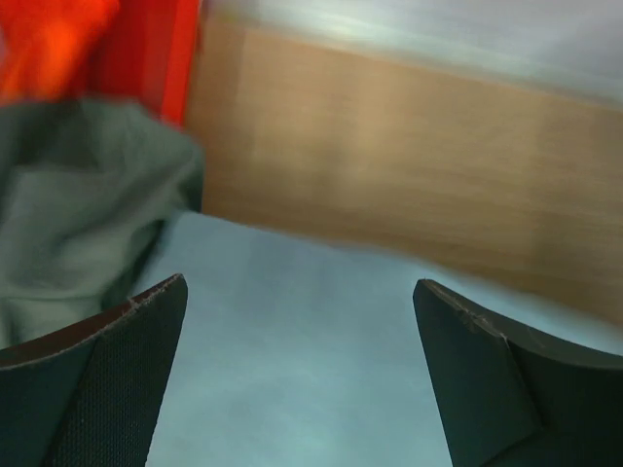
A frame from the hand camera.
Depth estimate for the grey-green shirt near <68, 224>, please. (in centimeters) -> 21.1 centimeters
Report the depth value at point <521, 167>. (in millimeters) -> 374 millimeters
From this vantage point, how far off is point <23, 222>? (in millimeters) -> 196 millimeters
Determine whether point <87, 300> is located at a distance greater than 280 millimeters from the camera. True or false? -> false
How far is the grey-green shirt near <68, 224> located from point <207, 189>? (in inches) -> 5.7 inches
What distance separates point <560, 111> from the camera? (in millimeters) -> 374 millimeters
